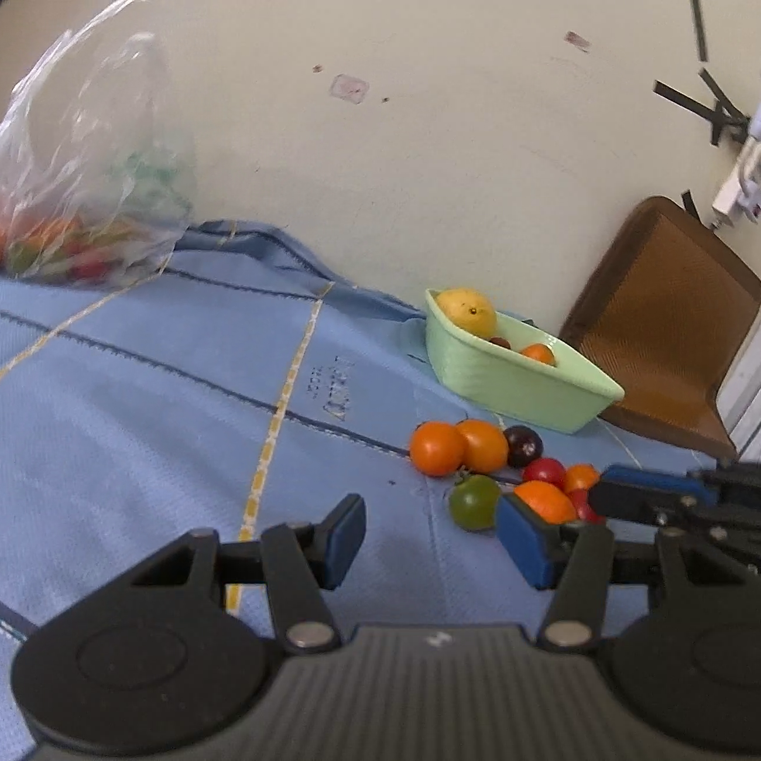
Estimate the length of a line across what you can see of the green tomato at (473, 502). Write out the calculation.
Actual size ≈ 2.7 cm
Opposite edges: (467, 530), (480, 475)
Size in the image = sqrt((480 - 467)^2 + (530 - 475)^2) = 57 px
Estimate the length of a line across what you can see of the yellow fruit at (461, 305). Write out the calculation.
Actual size ≈ 6.2 cm
Opposite edges: (438, 293), (496, 324)
Size in the image = sqrt((496 - 438)^2 + (324 - 293)^2) = 66 px
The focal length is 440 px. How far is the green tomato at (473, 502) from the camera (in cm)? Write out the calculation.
Depth = focal length * actual size / size in the image = 440 * 2.7 / 57 = 20.8 cm
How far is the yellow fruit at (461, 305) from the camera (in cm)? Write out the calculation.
Depth = focal length * actual size / size in the image = 440 * 6.2 / 66 = 41.3 cm
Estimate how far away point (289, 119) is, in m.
0.343
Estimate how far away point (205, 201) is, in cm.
36.6
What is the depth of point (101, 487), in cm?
12.8
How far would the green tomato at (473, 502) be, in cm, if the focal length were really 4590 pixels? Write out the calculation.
Depth = focal length * actual size / size in the image = 4590 * 2.7 / 57 = 217.4 cm
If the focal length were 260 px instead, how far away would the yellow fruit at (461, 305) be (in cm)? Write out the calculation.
Depth = focal length * actual size / size in the image = 260 * 6.2 / 66 = 24.4 cm
